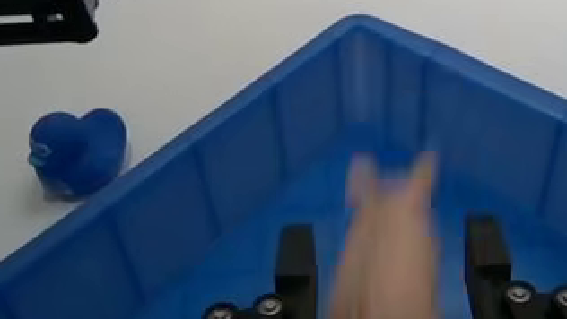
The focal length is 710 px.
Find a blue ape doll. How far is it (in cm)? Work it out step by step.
Position in the image: (79, 149)
Endpoints: (29, 159), (125, 150)
Apparent span = √((125 − 29)² + (159 − 150)²) = 96 px
True span ≈ 4.7 cm
Depth = focal length × true span ÷ apparent span = 710 × 4.7 ÷ 96 = 34.8 cm
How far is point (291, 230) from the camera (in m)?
0.167
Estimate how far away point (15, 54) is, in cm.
46.8
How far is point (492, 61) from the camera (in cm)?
46.0
